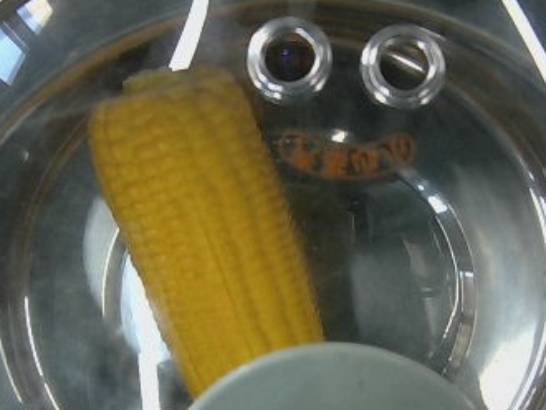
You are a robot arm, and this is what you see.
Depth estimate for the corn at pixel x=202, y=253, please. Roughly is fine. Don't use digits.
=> Twenty-two centimetres
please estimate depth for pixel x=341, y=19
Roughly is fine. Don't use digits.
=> Twenty centimetres
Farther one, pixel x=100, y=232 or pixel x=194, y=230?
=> Pixel x=100, y=232
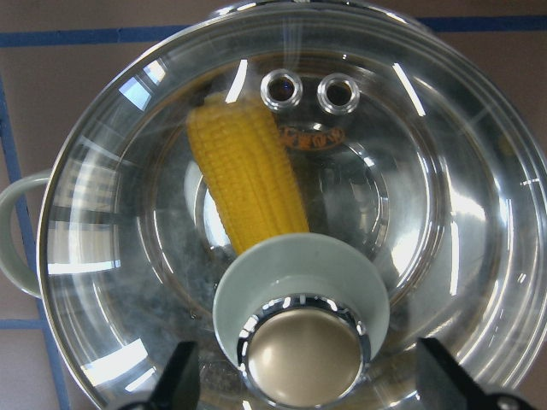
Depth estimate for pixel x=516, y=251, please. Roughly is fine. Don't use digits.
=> Nineteen centimetres
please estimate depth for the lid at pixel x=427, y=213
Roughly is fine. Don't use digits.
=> Twenty-six centimetres
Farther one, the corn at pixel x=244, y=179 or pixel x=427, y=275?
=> Pixel x=427, y=275
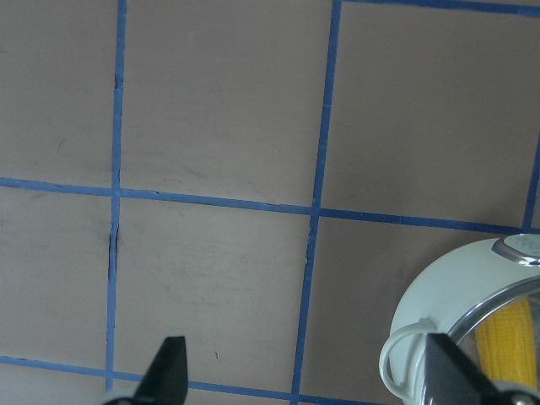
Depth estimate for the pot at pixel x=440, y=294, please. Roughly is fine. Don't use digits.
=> Thirty-seven centimetres
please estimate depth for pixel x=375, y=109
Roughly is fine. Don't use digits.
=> Forty-four centimetres
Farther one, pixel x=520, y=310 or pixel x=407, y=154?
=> Pixel x=407, y=154
